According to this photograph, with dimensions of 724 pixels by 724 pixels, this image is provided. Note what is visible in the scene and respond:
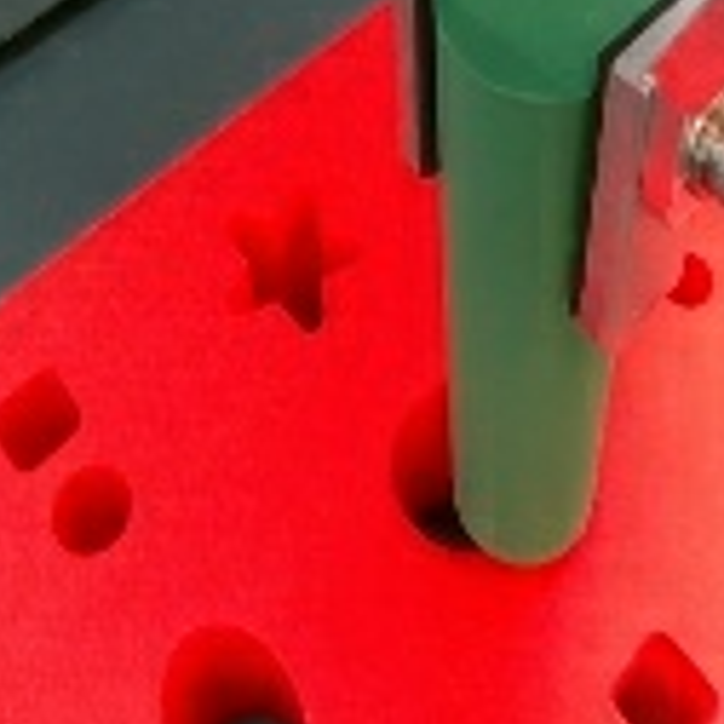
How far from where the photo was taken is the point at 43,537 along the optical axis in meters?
0.215

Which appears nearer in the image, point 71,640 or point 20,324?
point 71,640

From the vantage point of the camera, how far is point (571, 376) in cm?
15.1

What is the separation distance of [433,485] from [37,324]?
0.108 m

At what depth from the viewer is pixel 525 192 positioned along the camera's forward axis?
0.125 m

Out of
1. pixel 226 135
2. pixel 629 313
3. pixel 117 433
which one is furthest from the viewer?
pixel 226 135

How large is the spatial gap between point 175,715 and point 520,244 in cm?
12.2

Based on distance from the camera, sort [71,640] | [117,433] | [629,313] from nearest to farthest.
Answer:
[629,313]
[71,640]
[117,433]

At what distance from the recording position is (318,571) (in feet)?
0.681

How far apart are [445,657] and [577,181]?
100mm

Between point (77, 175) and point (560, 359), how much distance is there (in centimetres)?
22.8

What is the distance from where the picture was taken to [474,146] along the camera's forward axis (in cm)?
12.6

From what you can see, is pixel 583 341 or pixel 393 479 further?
pixel 393 479

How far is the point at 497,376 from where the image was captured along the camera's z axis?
6.01 inches

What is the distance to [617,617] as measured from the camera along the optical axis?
0.649 feet

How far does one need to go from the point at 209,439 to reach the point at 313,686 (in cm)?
5.4

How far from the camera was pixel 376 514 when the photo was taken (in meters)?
0.213

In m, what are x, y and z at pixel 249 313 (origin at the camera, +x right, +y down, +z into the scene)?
(-0.029, -0.010, 0.249)

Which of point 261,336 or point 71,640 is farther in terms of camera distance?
point 261,336

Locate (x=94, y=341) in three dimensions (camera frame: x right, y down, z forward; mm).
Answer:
(-67, -4, 237)

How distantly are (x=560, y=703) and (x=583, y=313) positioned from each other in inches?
3.36

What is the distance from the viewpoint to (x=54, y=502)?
220 mm

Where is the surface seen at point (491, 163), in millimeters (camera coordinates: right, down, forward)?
(18, -21, 125)
